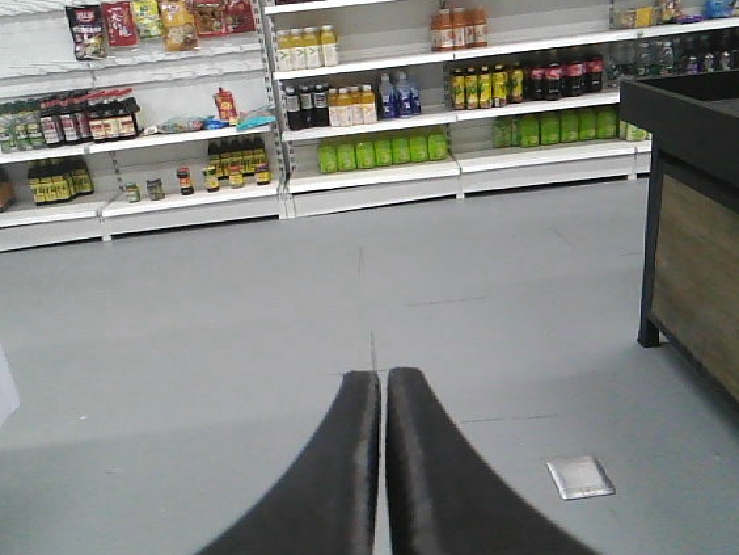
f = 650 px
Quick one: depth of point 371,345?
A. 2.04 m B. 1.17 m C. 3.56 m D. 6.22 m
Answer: A.
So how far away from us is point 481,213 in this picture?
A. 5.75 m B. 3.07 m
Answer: B.
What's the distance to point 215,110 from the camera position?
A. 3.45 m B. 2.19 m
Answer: A.
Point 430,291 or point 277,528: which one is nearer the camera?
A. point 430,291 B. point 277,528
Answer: B.
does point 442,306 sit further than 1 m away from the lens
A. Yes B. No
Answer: A.
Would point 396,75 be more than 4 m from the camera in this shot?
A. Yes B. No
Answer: B.
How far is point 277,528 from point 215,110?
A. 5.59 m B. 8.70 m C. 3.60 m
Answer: C.
